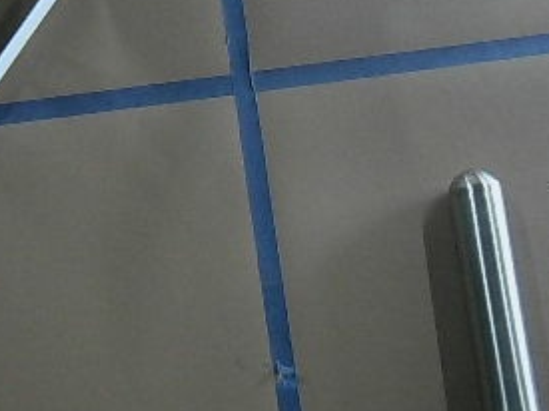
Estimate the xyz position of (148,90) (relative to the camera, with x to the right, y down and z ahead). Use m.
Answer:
(-0.058, -0.053, 0.429)

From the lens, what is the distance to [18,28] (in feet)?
1.39

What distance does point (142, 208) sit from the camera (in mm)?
421

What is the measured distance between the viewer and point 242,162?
1.396ft

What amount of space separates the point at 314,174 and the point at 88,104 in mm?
108

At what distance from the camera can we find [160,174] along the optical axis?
424 mm

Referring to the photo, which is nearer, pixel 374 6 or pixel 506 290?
pixel 506 290

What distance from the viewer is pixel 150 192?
1.386ft

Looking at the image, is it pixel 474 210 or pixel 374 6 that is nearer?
pixel 474 210

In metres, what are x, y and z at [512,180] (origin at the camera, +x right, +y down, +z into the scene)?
(0.110, -0.012, 0.428)

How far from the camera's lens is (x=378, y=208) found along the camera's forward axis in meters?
0.42

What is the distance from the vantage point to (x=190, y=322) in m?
0.42

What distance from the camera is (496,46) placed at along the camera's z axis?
43.7 centimetres

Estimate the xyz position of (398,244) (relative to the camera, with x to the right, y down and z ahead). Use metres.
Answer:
(0.057, 0.018, 0.423)

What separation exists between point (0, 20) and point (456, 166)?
22.0cm

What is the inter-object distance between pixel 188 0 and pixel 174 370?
17.0 centimetres

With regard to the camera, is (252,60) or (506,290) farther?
(252,60)

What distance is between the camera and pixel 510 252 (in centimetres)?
40.8

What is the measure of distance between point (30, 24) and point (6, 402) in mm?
169

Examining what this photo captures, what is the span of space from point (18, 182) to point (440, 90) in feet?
0.65

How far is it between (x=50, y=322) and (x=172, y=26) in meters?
0.15
